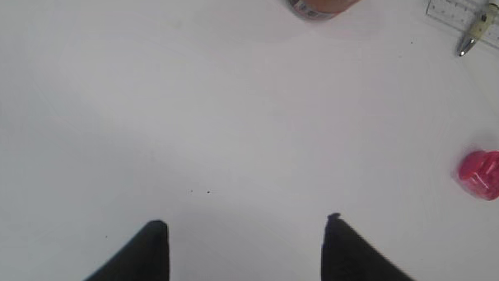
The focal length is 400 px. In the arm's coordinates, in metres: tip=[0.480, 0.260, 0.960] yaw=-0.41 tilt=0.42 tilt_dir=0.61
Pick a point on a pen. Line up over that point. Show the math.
Pen: pixel (488, 13)
Spot straight below the gripper: (184, 178)
Error right in the picture: about 0.259 m
Error up in the picture: about 0.142 m
Picture right, in the arm's axes = (cos(yaw), sin(yaw)) = (cos(-0.41), sin(-0.41)) = (0.917, -0.399)
Picture up, in the arm's axes = (-sin(yaw), cos(yaw)) = (0.399, 0.917)
Move = error right * picture right + error up * picture up = 0.259 * (0.917, -0.399) + 0.142 * (0.399, 0.917) = (0.294, 0.027) m
New position = tip + move = (0.480, 0.260) + (0.294, 0.027) = (0.774, 0.287) m
Length of the move = sqrt(0.294^2 + 0.027^2) = 0.295 m
Lined up before the move (within 0.02 m)? 0.295 >= 0.02, so no
